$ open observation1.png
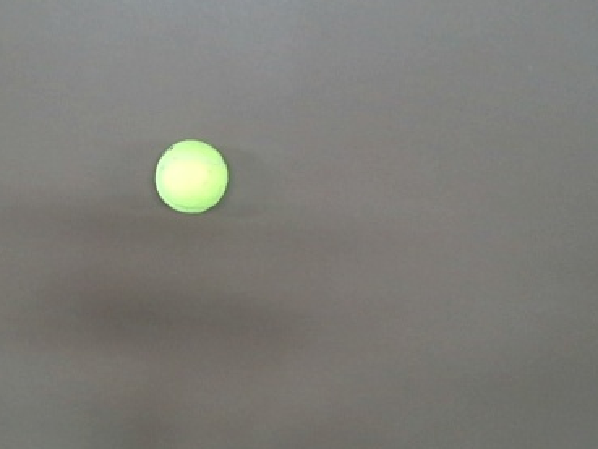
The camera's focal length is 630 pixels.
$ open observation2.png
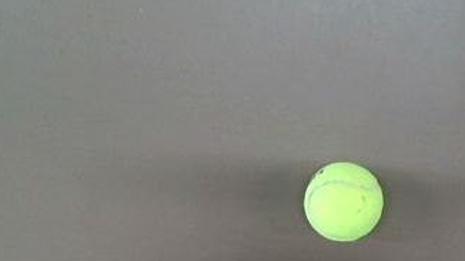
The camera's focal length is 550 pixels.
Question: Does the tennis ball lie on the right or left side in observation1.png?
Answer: left

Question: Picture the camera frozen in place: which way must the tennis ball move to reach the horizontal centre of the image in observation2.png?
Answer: left

